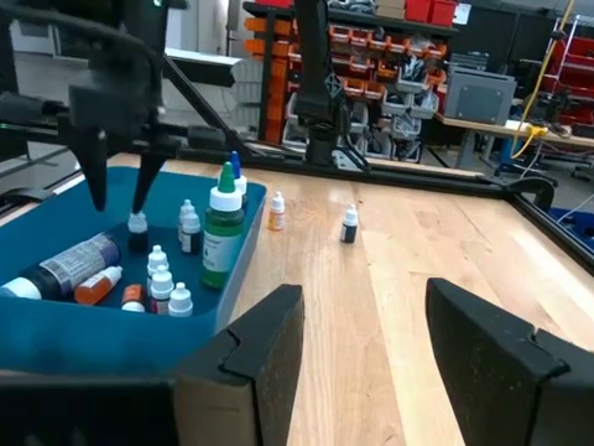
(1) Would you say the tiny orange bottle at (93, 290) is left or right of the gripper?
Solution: left
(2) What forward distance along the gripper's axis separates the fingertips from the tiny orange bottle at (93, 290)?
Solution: 0.184 metres
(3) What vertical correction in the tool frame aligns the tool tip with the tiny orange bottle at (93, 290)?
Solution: 0.105 metres down
